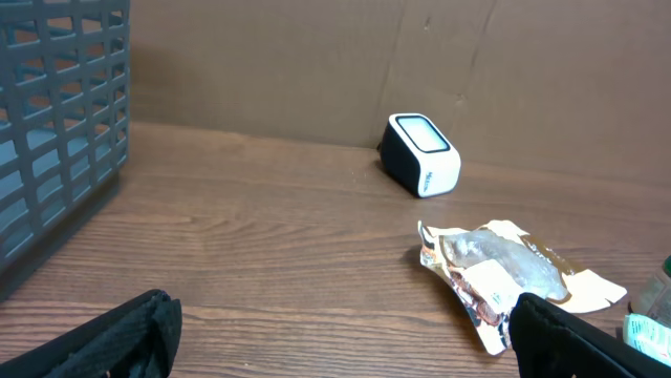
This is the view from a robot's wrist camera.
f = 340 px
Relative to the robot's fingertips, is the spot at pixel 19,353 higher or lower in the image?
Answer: The spot at pixel 19,353 is lower in the image.
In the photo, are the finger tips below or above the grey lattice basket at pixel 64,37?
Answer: In the photo, the finger tips are below the grey lattice basket at pixel 64,37.
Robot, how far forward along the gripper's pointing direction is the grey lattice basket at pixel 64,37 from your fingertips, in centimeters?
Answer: It's 20.5 centimeters.
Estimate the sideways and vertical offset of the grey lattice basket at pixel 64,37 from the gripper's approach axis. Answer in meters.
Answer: Move 0.203 meters to the left and 0.064 meters up.
